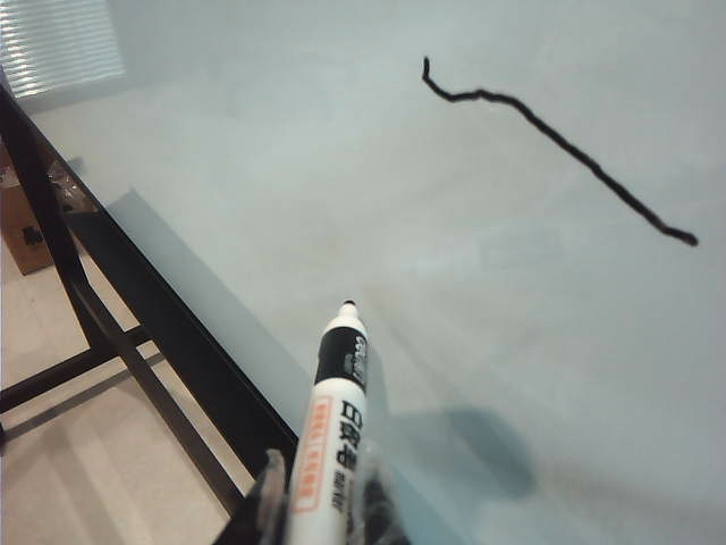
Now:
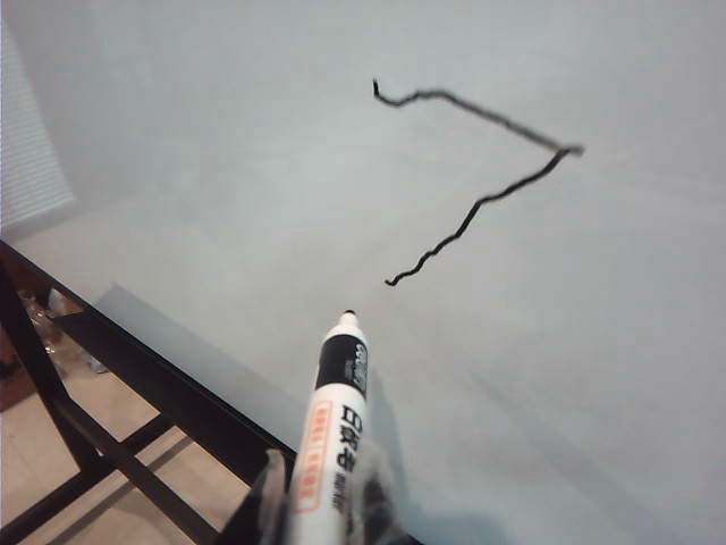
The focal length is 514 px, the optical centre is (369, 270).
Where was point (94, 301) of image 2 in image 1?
[109, 204]
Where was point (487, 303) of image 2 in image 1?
[510, 366]
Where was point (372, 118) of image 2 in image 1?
[415, 106]
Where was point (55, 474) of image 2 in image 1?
[67, 345]
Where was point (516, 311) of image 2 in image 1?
[545, 388]
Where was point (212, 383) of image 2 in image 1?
[209, 320]
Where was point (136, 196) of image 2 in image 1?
[148, 112]
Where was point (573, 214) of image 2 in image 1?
[654, 311]
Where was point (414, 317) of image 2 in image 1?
[422, 345]
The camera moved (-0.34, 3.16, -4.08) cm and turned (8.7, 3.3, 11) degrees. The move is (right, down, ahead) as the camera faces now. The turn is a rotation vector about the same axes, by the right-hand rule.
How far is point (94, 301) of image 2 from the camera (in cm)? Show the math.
In image 1: (109, 204)
Lens distortion: small
Without the rotation = (109, 204) rotated by (-8.7, -3.3, -11) degrees = (70, 336)
Parallax in y = 336 − 301 = 35 px
Pixels from centre = 336 − 270 = 66 px
Depth = (focal length × move down − pixels from centre × move ahead) ÷ parallax = (514 × 3.16 − 66 × (-4.08)) ÷ 35 = (1624.24 − (-269.28)) ÷ 35 = 1893.52 ÷ 35 = 54.1 cm
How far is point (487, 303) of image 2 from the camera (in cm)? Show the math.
In image 1: (510, 366)
Lens distortion: small
Without the rotation = (510, 366) rotated by (-8.7, -3.3, -11) degrees = (507, 420)
Parallax in y = 420 − 303 = 117 px
Pixels from centre = 420 − 270 = 150 px
Depth = (focal length × move down − pixels from centre × move ahead) ÷ parallax = (514 × 3.16 − 150 × (-4.08)) ÷ 117 = (1624.24 − (-612)) ÷ 117 = 2236.24 ÷ 117 = 19.1 cm
